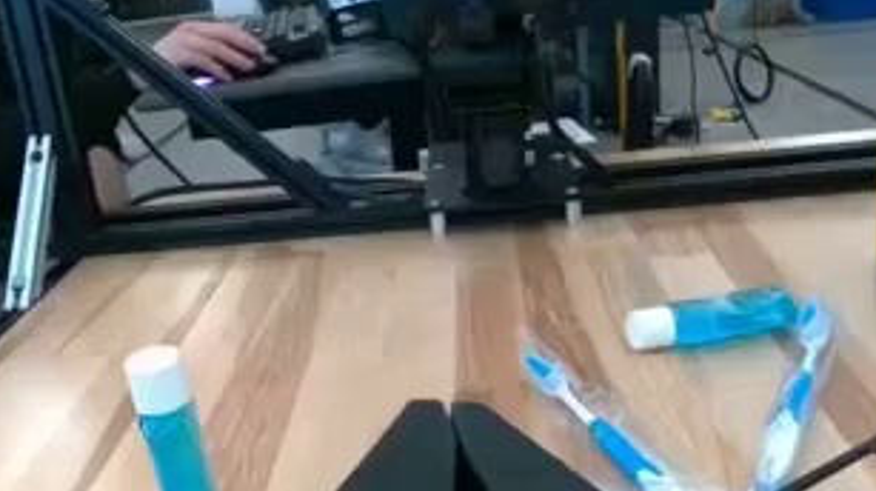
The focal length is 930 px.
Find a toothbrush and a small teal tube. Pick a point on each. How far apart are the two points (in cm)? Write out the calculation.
Toothbrush: pixel (780, 443), depth ≈ 41.5 cm
Small teal tube: pixel (731, 318), depth ≈ 51.4 cm
Offset across the image ≈ 5.5 cm
Depth offset = 51.4 - 41.5 = 9.9 cm
Straight-line distance = sqrt(offset across the image^2 + depth offset^2) = sqrt(5.5^2 + 9.9^2) = 11.3 cm
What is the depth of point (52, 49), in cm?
73.6
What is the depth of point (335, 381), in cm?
52.7
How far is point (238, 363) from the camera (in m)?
0.57
